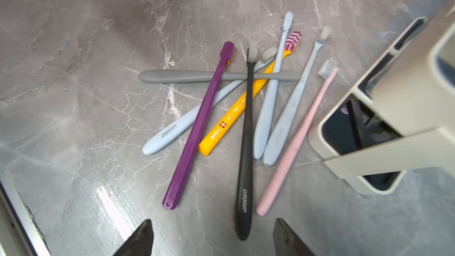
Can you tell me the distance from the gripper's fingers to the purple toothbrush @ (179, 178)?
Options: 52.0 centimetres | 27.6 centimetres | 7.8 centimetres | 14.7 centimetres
7.8 centimetres
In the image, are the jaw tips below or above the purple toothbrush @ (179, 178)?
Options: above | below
below
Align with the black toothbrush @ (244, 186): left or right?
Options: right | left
right
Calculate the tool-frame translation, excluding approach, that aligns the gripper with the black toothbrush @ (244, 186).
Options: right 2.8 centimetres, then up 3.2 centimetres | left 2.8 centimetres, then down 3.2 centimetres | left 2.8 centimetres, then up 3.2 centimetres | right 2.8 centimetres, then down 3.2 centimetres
right 2.8 centimetres, then down 3.2 centimetres
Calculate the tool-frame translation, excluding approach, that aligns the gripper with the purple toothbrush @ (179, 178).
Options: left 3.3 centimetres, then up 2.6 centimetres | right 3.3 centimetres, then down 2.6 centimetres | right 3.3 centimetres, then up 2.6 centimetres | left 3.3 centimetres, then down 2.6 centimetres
left 3.3 centimetres, then down 2.6 centimetres
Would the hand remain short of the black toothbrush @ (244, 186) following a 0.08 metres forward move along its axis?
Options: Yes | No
No
